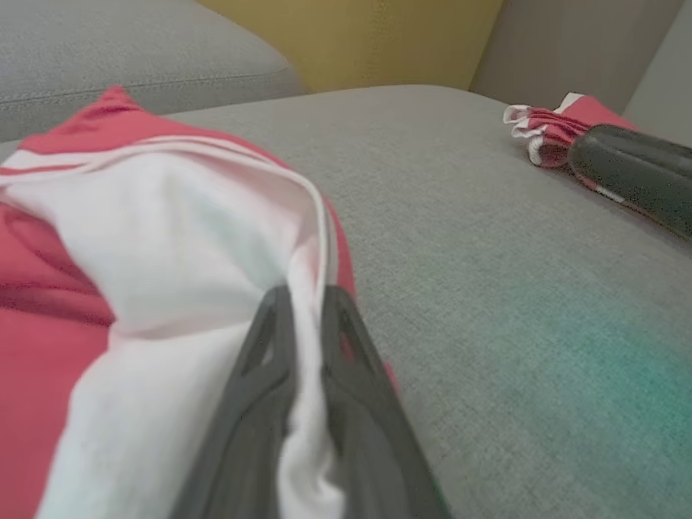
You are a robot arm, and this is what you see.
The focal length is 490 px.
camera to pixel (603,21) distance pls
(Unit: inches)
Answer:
Approx. 27.4 inches
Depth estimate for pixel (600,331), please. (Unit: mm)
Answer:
Approx. 231 millimetres
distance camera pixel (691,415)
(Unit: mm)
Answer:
Approx. 205 millimetres
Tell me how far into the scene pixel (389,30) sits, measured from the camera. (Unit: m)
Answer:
Approx. 0.626 metres
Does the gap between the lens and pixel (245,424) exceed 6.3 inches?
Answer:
No
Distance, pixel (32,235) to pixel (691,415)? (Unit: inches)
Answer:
Approx. 10.0 inches
